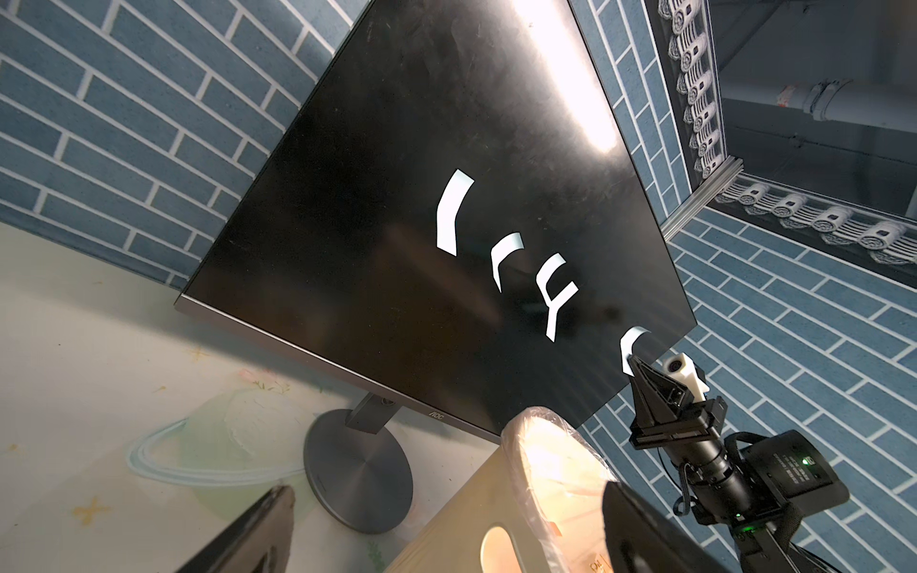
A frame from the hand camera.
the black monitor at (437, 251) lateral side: left
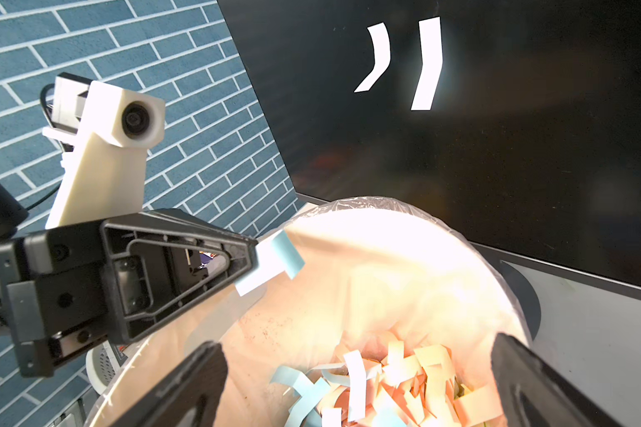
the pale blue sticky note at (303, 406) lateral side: left
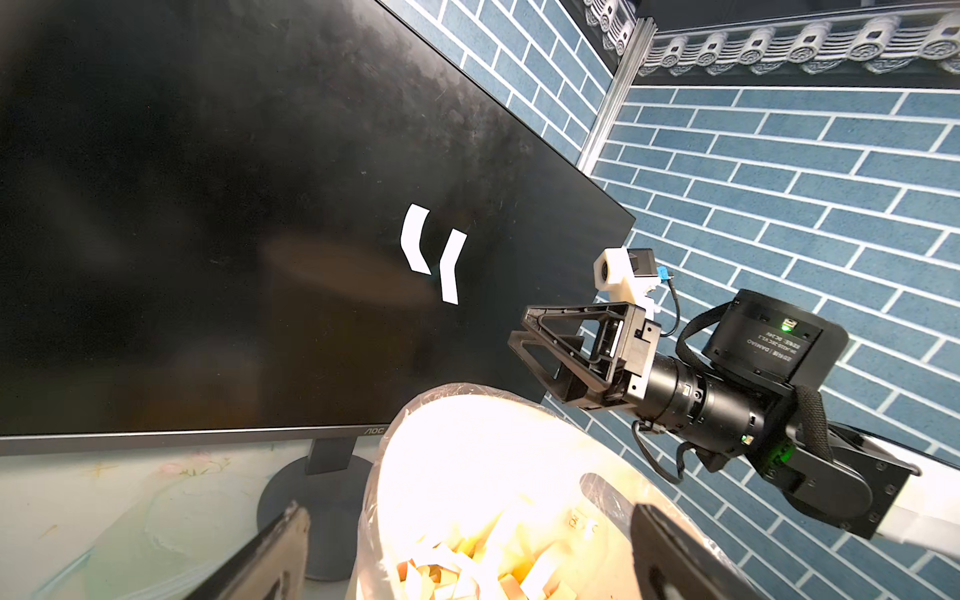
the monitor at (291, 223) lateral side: left
